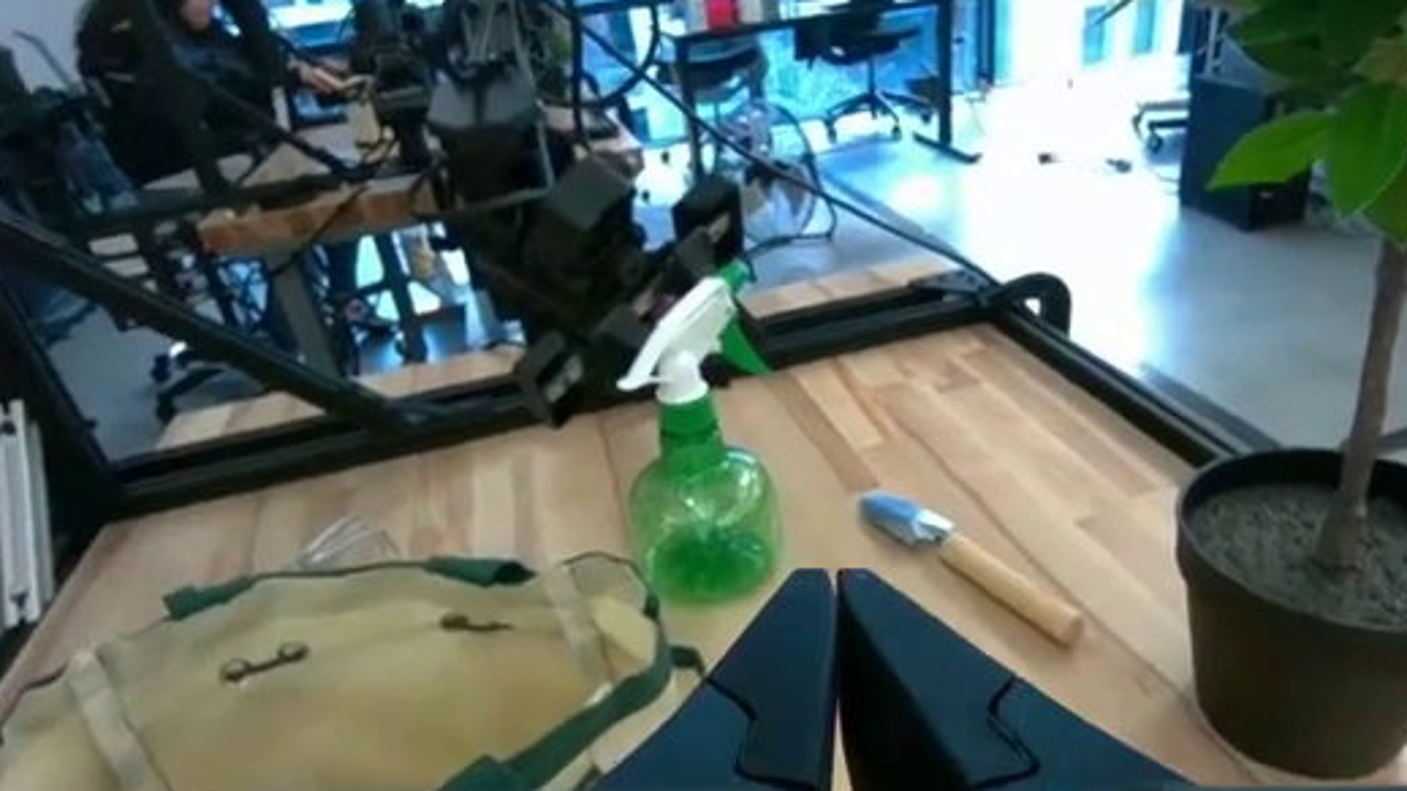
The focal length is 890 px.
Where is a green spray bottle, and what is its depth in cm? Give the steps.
Location: (704, 506)
Opposite edges: (685, 295), (711, 602)
Size in pixels = √((711 - 685)² + (602 - 295)²) = 308 px
Real size ≈ 16.9 cm
Distance from the camera = focal length · real size / size in pixels = 890 · 16.9 / 308 = 48.8 cm
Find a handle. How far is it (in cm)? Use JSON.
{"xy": [1036, 604], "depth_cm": 45.0}
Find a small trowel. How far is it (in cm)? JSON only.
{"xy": [916, 525], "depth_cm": 52.1}
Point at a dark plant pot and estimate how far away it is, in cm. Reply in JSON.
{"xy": [1321, 689], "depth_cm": 32.4}
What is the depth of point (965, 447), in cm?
60.8
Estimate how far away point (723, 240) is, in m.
0.562
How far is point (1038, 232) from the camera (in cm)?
342.5
